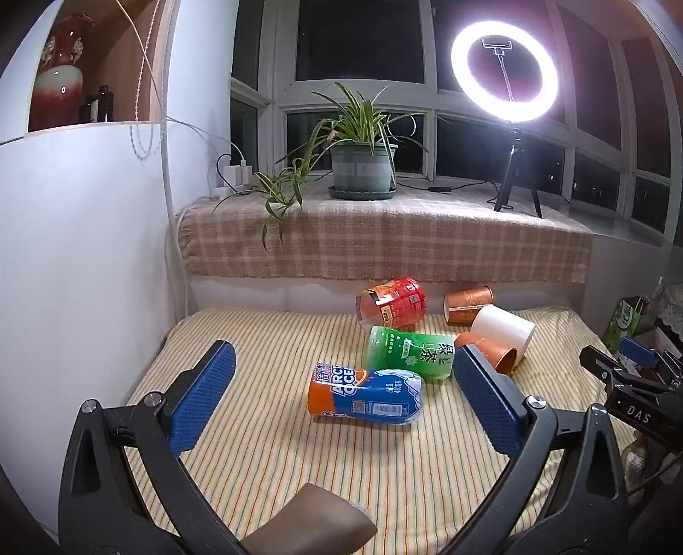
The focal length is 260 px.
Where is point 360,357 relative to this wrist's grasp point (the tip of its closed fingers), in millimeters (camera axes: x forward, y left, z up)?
(254, -27, -98)

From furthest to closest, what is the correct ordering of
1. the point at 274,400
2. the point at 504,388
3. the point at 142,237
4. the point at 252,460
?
the point at 142,237, the point at 274,400, the point at 252,460, the point at 504,388

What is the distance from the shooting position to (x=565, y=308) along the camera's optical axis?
0.450 metres

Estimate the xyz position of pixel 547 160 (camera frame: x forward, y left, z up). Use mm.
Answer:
(1023, -1135, 605)

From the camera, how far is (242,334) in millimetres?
427

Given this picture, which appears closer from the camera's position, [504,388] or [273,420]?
[504,388]

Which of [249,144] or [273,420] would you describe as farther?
[249,144]

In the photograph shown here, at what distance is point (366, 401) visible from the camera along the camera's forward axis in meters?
0.252

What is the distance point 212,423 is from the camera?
0.844ft

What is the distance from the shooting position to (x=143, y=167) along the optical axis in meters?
0.349

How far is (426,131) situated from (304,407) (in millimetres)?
1167

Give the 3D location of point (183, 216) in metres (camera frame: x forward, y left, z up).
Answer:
(0.455, 0.322, 0.108)

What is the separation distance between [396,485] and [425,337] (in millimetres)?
198

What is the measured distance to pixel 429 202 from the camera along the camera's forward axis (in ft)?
1.708

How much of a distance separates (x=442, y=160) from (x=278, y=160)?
75.4cm

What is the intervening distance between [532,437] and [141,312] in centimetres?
53.2

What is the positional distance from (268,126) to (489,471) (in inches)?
50.41

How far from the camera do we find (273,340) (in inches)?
16.44

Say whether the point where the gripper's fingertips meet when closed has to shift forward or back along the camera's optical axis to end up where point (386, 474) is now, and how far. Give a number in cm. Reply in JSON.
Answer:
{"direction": "forward", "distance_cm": 7.9}

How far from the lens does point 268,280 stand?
501mm

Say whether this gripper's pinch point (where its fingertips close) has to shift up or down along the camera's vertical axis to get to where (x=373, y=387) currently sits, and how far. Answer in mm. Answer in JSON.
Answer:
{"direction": "down", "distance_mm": 90}

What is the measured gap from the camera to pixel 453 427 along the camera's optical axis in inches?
10.07

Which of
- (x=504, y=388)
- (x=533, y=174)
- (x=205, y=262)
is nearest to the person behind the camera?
(x=504, y=388)

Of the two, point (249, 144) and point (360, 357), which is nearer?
point (360, 357)

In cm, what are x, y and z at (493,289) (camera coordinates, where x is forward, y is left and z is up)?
(48.0, -31.4, -4.0)

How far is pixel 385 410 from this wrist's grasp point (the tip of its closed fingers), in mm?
168

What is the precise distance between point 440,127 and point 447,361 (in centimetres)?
109.6
